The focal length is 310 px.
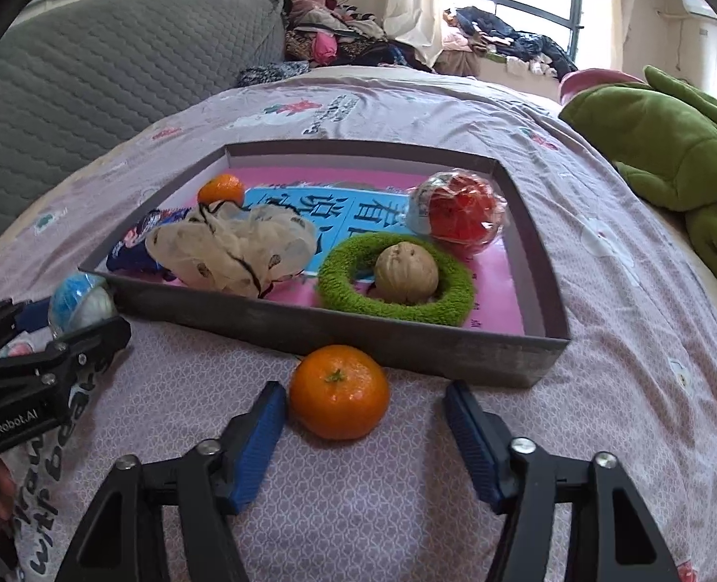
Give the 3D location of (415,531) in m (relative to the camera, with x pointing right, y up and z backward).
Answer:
(0.020, -0.086, -0.082)

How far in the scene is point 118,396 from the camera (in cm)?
11.6

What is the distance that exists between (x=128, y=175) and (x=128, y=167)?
4.9cm

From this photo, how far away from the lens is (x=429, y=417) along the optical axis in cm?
11.7

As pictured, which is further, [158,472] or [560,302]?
[560,302]

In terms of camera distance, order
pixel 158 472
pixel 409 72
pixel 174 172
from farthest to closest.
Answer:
1. pixel 409 72
2. pixel 174 172
3. pixel 158 472

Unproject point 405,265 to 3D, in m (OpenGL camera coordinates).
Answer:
(0.022, 0.012, -0.142)

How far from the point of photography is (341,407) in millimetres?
100

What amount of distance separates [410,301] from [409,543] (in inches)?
4.18

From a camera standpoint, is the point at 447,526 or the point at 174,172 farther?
the point at 174,172

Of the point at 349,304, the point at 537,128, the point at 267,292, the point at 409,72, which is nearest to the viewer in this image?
the point at 349,304

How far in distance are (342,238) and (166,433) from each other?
159 mm

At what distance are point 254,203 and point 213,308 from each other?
0.15 meters

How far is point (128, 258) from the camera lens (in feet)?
0.54

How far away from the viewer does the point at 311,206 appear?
0.23 meters

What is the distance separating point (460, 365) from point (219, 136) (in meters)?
0.48

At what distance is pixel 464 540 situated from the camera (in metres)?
0.08

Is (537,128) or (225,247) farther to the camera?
(537,128)

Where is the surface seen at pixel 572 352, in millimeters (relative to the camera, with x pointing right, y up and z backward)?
(119, -33, -136)

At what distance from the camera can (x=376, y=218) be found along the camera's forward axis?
8.79 inches

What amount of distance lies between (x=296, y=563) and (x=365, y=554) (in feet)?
0.08

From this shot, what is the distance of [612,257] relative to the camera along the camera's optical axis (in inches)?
7.34

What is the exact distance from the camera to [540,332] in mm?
131
